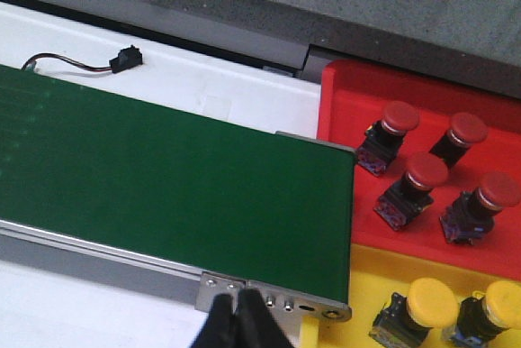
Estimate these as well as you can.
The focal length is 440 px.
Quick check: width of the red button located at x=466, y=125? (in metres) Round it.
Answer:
~0.04 metres
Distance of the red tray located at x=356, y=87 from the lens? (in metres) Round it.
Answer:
~0.55 metres
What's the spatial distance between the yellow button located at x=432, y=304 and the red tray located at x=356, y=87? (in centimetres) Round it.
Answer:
~31 centimetres
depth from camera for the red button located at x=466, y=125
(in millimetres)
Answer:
~439 millimetres
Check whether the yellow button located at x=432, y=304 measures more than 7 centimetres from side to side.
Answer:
No
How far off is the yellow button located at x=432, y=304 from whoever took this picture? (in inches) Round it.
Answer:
~13 inches
